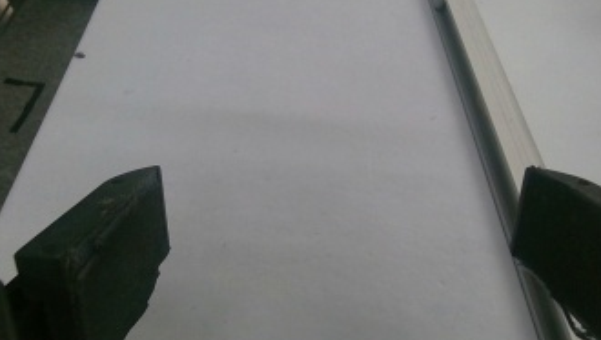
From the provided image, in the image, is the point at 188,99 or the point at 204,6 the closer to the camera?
the point at 188,99

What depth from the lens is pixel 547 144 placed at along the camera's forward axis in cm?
17.3

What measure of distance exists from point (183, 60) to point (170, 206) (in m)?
0.073

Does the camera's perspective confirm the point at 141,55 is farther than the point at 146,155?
Yes

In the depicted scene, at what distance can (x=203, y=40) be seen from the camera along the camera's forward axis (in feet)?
0.596

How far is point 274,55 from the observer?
0.600 ft

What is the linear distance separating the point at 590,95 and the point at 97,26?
0.785ft

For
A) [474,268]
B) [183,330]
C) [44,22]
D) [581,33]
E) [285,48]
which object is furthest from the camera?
[44,22]

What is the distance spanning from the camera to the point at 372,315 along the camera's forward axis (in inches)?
4.70

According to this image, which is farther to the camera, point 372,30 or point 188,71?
point 372,30

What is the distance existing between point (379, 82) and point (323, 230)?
0.082 metres

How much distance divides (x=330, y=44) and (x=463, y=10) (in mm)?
73

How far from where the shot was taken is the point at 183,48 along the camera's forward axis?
0.177m

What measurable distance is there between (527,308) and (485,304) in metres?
0.014

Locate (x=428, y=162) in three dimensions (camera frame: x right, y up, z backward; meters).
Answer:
(0.051, 0.003, -0.158)

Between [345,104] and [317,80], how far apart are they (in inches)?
0.68

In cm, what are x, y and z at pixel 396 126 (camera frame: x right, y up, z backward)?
(4.0, 1.8, -16.7)

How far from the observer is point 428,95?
0.181 metres

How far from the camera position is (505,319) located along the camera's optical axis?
0.408 ft

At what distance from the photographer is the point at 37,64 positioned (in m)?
1.065

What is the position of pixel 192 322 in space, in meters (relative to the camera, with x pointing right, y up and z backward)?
(-0.031, -0.044, -0.111)

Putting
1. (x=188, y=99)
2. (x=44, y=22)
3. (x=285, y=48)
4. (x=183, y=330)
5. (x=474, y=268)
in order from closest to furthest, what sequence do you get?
(x=183, y=330)
(x=474, y=268)
(x=188, y=99)
(x=285, y=48)
(x=44, y=22)

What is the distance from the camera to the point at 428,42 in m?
0.205
